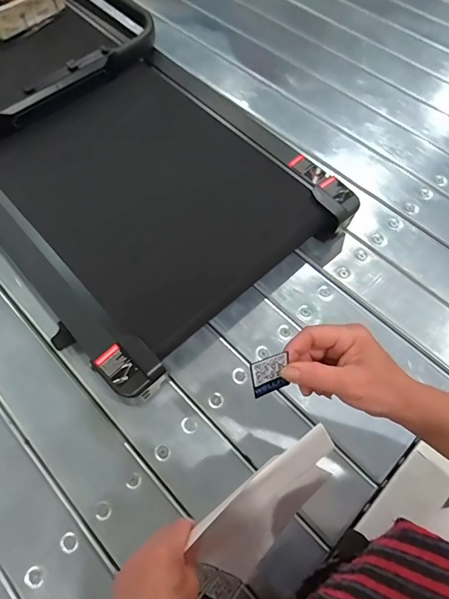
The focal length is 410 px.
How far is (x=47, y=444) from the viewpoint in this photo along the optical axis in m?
0.556

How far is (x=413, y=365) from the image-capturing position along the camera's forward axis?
62.5 centimetres

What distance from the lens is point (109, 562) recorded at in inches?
19.54

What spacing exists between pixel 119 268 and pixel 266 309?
29.5 centimetres

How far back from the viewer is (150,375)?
53.1 cm

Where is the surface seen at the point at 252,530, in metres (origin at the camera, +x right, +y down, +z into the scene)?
(0.031, 0.259, 0.464)

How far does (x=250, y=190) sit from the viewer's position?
0.684 metres

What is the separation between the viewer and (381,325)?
64.9cm

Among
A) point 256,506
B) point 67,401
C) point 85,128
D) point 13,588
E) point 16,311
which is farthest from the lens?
point 85,128

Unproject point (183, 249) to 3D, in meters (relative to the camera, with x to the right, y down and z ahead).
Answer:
(-0.076, -0.093, 0.748)

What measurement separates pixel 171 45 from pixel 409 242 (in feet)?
2.663

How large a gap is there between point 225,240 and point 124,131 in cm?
26.5

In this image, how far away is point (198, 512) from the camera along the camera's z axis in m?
0.522

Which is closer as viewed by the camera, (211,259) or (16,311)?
(16,311)

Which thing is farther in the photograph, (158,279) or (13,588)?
(158,279)

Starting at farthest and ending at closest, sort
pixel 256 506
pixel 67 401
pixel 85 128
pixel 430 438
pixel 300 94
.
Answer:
pixel 300 94 → pixel 85 128 → pixel 67 401 → pixel 256 506 → pixel 430 438

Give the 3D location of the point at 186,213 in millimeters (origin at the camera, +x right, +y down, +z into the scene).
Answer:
(-68, -155, 728)

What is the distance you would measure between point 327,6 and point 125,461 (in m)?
1.319

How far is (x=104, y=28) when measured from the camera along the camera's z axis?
3.011 ft

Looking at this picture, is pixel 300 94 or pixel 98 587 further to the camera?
pixel 300 94

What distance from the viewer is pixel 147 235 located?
75.0 centimetres

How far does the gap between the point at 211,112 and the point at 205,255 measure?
27.6 cm

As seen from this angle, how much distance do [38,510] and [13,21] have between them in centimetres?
94.3
